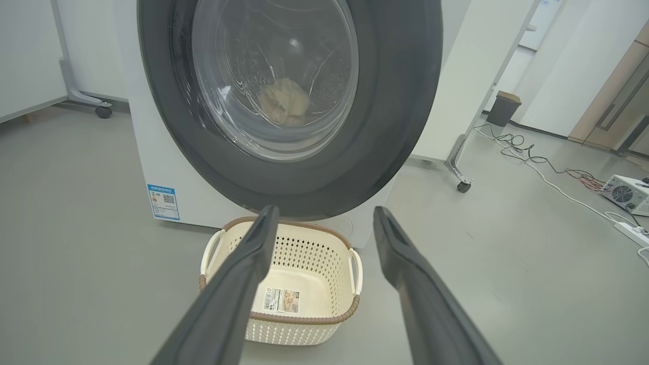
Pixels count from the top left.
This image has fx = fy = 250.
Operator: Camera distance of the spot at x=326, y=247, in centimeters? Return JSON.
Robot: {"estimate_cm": 57.3}
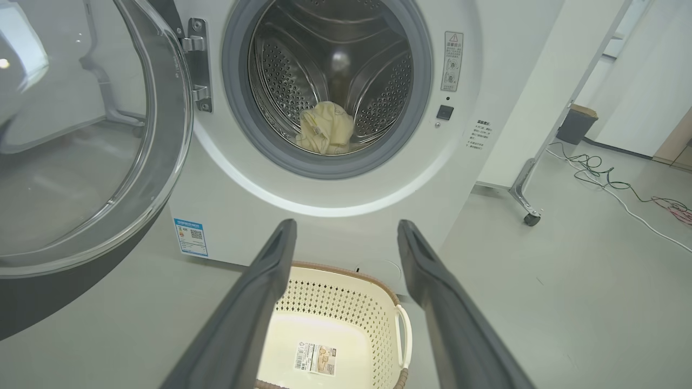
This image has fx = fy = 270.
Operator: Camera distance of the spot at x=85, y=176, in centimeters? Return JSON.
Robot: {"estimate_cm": 26.0}
